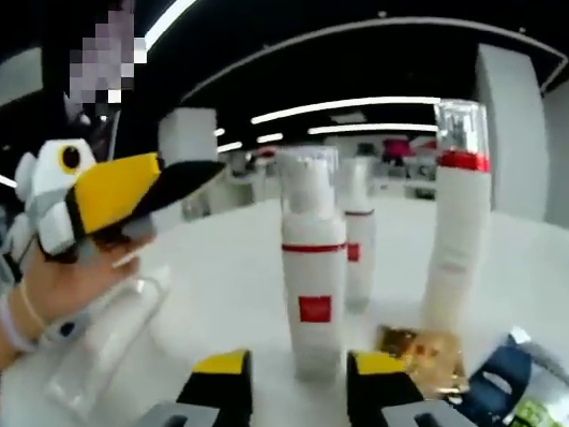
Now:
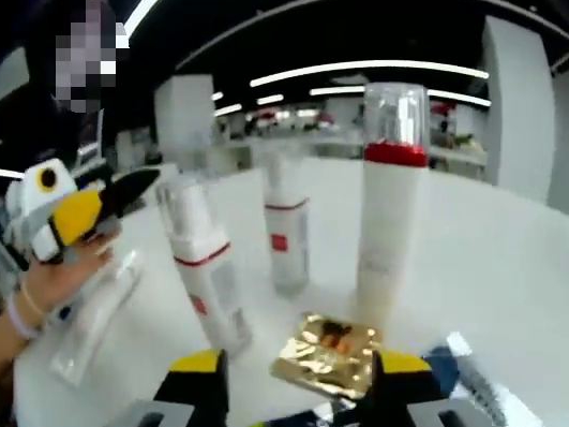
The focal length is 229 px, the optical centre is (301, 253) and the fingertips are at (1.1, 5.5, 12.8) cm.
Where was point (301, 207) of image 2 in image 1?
[371, 215]
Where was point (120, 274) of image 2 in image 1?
[145, 289]
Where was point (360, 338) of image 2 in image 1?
[443, 342]
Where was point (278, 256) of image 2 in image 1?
[351, 267]
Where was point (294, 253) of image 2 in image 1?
[364, 264]
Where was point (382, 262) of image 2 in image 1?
[458, 263]
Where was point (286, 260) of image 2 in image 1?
[358, 271]
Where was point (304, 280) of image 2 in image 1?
[369, 294]
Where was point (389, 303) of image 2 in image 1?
[460, 305]
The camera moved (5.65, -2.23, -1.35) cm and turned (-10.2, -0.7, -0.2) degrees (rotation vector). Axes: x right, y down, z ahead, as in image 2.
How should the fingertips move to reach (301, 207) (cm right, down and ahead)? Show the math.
In image 1: (371, 215)
Lens distortion: small
Corrected for the turn = (371, 215) rotated by (10.2, 0.7, 0.2) degrees = (378, 171)
Parallax in x = 378 - 301 = 77 px
Pixels from centre = 378 - 301 = 77 px
Depth = (focal length · move right - pixels from centre · move ahead) / parallax = (229 · 5.65 - 77 · (-1.35)) / 77 = (1293.85 - (-103.95)) / 77 = 1397.8 / 77 = 18.2 cm
Right of the camera = (x - centre x) · depth / focal length = (301 - 301) · 18.2 / 229 = 0.0 cm
Down from the camera = (y - centre y) · depth / focal length = (207 - 253) · 18.2 / 229 = -3.7 cm
Offset = (right, down, depth) - fingertips = (0.0, -3.7, 18.2) - (1.1, 5.5, 12.8) = (-1.1, -9.2, 5.4) cm
Between the fingers? no
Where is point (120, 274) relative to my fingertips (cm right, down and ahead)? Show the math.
In image 1: (145, 289)
Lens distortion: too large to triangulate
Estimated depth ≈ 20.1 cm
Right of the camera ≈ -20.8 cm
Down from the camera ≈ 2.3 cm
Offset = (right, down, depth) - fingertips = (-20.8, 2.3, 20.1) - (1.1, 5.5, 12.8) = (-21.9, -3.2, 7.3) cm
Between the fingers? no
